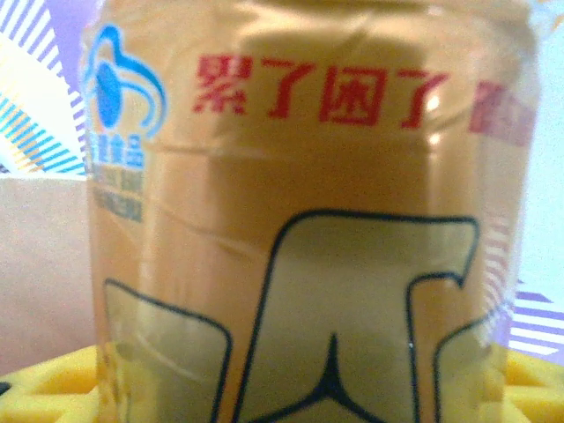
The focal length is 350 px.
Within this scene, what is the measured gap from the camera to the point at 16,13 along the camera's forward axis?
10.22 inches

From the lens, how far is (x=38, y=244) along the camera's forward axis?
17.7 centimetres

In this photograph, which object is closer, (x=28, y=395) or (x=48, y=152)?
(x=28, y=395)

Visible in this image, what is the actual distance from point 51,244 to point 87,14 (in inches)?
5.50

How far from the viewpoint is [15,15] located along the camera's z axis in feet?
0.859

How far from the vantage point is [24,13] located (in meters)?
0.252

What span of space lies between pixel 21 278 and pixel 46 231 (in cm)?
3.7

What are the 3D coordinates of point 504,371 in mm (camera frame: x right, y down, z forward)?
(44, 31, 67)

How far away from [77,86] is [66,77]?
1.4 cm

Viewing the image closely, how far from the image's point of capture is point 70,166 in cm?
35.8

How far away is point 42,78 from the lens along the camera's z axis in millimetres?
291

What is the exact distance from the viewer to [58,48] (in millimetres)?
249

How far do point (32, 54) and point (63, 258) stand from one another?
0.195m

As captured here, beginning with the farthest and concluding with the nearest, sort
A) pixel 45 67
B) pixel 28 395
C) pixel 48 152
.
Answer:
pixel 48 152 > pixel 45 67 > pixel 28 395

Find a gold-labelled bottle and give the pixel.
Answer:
[308, 220]

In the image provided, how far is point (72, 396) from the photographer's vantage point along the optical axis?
0.194 ft

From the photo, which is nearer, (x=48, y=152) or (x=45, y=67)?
(x=45, y=67)

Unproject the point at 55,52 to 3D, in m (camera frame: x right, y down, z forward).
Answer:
(-0.164, -0.119, 0.254)
